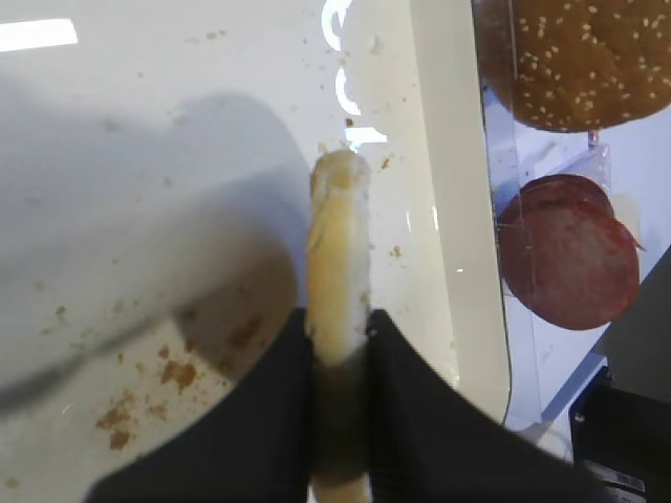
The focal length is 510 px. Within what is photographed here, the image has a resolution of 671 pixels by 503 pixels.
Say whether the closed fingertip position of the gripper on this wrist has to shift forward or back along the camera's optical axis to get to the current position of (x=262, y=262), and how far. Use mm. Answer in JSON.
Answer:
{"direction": "forward", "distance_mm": 51}

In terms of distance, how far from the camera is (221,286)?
0.162 meters

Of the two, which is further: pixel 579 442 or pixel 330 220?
pixel 579 442

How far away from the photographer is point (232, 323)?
166mm

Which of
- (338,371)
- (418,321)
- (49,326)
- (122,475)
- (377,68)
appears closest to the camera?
(122,475)

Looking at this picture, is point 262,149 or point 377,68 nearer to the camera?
point 262,149

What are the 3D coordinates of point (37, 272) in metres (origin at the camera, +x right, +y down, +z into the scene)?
(-0.073, 0.011, 0.126)

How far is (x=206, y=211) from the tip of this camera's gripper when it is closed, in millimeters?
63

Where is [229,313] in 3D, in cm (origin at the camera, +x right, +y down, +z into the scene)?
(-3.5, 2.8, 16.5)

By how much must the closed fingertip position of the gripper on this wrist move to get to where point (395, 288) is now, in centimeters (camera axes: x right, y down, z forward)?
(2.5, -0.1, 10.4)

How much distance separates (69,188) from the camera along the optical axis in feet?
0.425

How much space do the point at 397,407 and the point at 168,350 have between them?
0.314 feet

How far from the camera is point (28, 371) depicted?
12.7 cm

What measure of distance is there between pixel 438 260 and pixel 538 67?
0.311 ft

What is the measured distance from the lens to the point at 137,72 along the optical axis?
0.139 m

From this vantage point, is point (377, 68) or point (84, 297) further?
point (377, 68)

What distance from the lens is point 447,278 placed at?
25.1 centimetres

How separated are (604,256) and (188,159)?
177 mm

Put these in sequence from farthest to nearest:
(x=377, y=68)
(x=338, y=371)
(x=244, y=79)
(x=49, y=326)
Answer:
(x=377, y=68) → (x=244, y=79) → (x=49, y=326) → (x=338, y=371)

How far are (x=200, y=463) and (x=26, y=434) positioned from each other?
0.093m

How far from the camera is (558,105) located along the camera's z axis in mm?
221

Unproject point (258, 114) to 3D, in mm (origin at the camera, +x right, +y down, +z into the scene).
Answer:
(-25, -36, 166)

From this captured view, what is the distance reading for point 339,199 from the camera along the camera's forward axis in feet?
0.337

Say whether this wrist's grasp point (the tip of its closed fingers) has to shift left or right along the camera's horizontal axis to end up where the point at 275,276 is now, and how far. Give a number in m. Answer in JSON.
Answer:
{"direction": "left", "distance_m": 0.022}

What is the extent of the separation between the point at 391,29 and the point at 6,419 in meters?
0.183

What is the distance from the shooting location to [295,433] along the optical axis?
0.233 ft

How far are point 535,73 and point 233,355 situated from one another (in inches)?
6.57
